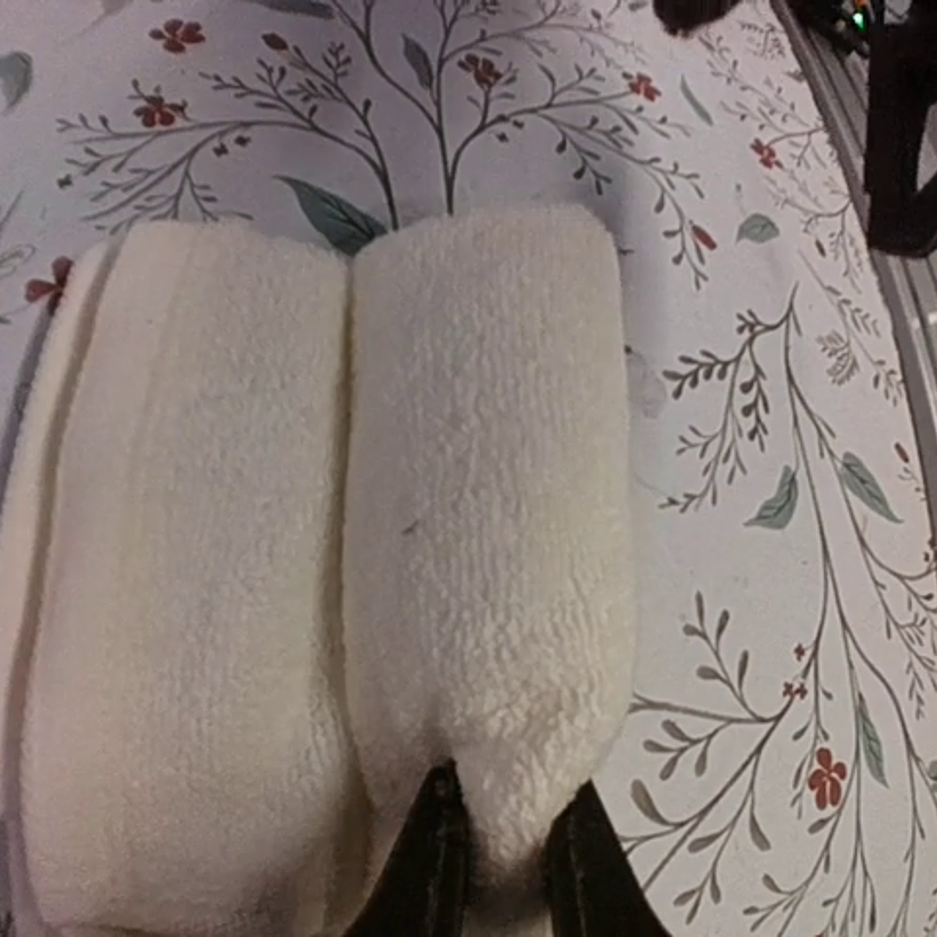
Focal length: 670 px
**What is the depth value of the cream towel seen at (487, 541)? A rough figure will do.**
about 4 inches

**Hey, is the hand aimed at the cream towel seen at (487, 541) to within about 0.8 inches? (yes/no)**
no

